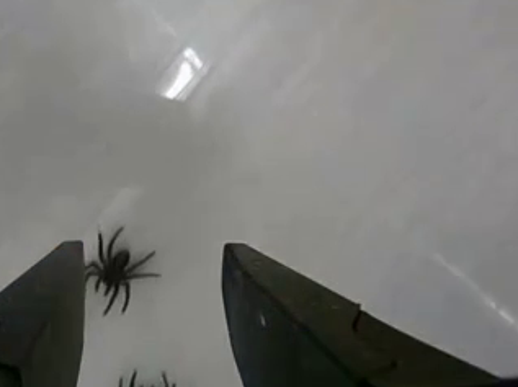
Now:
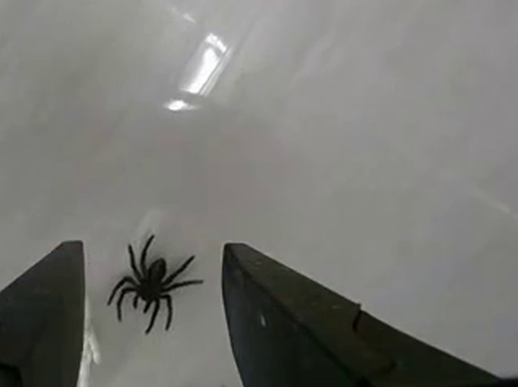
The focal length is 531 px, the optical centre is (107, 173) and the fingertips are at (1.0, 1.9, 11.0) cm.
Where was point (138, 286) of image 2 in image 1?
[101, 270]
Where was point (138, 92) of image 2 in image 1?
[121, 91]
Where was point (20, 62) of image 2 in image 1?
[19, 52]
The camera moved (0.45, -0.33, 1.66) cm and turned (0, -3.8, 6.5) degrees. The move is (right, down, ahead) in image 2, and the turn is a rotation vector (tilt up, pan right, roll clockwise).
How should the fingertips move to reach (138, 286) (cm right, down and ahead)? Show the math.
Same point in image 1: (101, 270)
Lens distortion: small
With the camera's turn undone = (101, 270) rotated by (0, 3.8, -6.5) degrees = (147, 268)
Disparity in y = 268 - 286 = -18 px
Pixels from centre = 268 - 173 = 95 px
Depth = (focal length · move down - pixels from centre · move ahead) / disparity = (531 · (-0.33) - 95 · 1.66) / (-18) = (-175.23 - 157.7) / (-18) = -332.93 / (-18) = 18.5 cm
Right of the camera = (x - centre x) · depth / focal length = (138 - 107) · 18.5 / 531 = 1.1 cm
Down from the camera = (y - centre y) · depth / focal length = (286 - 173) · 18.5 / 531 = 3.9 cm
Offset = (right, down, depth) - fingertips = (1.1, 3.9, 18.5) - (1.0, 1.9, 11.0) = (0.1, 2.0, 7.5) cm
Between the fingers? no
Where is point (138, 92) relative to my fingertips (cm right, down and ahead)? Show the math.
Same point in image 1: (121, 91)
Lens distortion: small
With the camera's turn undone = (121, 91) rotated by (0, 3.8, -6.5) degrees = (147, 88)
Disparity in x = 147 - 138 = 9 px, too small to triangulate
Estimated depth ≈ 18.1 cm
Right of the camera = (x - centre x) · depth / focal length = (138 - 107) · 18.1 / 531 = 1.1 cm
Down from the camera = (y - centre y) · depth / focal length = (92 - 173) · 18.1 / 531 = -2.8 cm
Offset = (right, down, depth) - fingertips = (1.1, -2.8, 18.1) - (1.0, 1.9, 11.0) = (0.1, -4.7, 7.1) cm
Between the fingers? no
